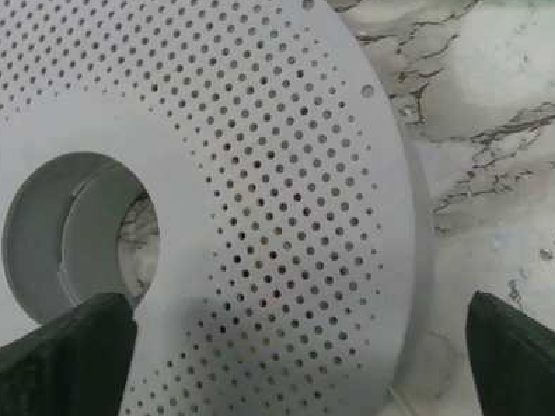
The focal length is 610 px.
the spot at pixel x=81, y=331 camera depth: 12cm.
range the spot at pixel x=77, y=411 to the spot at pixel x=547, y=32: 19cm.
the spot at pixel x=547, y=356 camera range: 10cm.
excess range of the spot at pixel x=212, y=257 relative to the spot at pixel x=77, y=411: 5cm.
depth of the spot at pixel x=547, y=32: 21cm.
